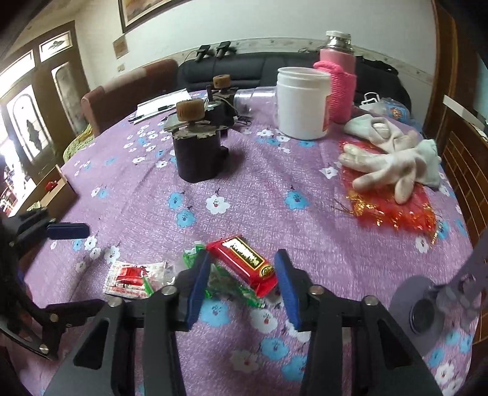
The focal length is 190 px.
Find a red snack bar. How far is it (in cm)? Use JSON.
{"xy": [256, 271], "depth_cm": 12.4}
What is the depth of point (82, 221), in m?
0.200
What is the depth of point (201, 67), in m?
1.164
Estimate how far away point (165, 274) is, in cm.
13.7
